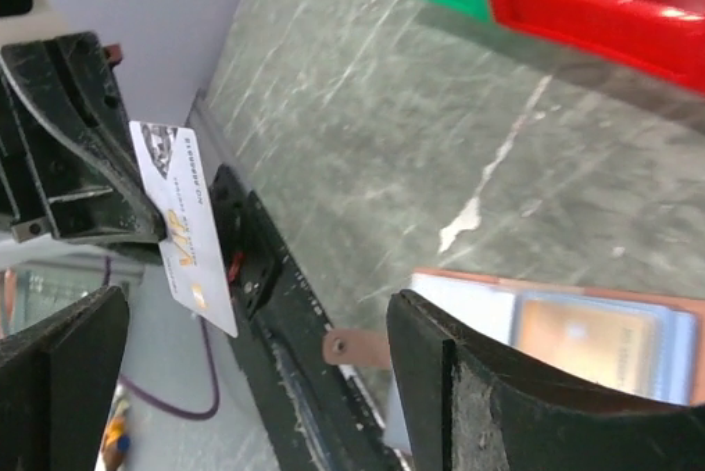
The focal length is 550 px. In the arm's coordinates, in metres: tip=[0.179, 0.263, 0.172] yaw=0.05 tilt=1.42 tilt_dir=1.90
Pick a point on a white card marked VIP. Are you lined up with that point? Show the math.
White card marked VIP: pixel (185, 227)
Where the gripper would land if it went straight down: (602, 339)
Gap right in the picture ≈ -0.069 m
Gap up in the picture ≈ 0.042 m
Picture right, in the arm's axes = (cos(yaw), sin(yaw)) = (cos(0.05), sin(0.05)) = (0.999, 0.050)
Picture up, in the arm's axes = (-sin(yaw), cos(yaw)) = (-0.050, 0.999)
Move = gap right × picture right + gap up × picture up = -0.069 × (0.999, 0.050) + 0.042 × (-0.050, 0.999) = (-0.071, 0.039) m
New position = tip + move = (0.179, 0.263) + (-0.071, 0.039) = (0.108, 0.302) m
Length of the move = √((-0.071)² + 0.039²) = 0.081 m
Lined up (within 0.02 m)? 0.081 ≥ 0.02, so no
